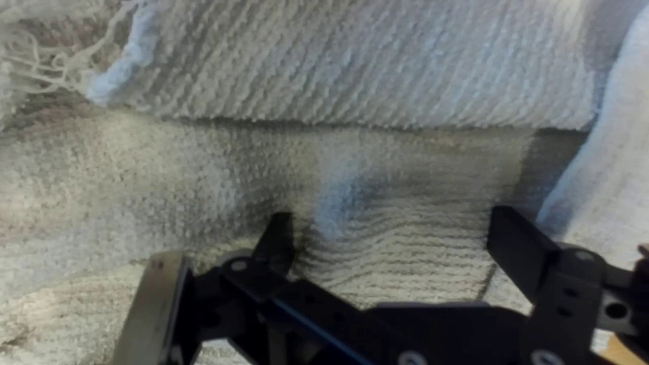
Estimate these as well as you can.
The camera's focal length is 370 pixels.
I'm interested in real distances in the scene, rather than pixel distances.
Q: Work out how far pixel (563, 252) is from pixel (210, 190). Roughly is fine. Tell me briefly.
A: Pixel (563, 252) and pixel (210, 190) are 12 cm apart.
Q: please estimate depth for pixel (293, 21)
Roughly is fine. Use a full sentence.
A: From the viewpoint of this photo, pixel (293, 21) is 12 cm away.
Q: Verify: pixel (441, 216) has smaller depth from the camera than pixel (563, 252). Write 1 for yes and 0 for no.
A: 0
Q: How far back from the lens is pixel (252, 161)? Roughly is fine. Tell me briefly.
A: The z-distance from the camera to pixel (252, 161) is 14 cm.
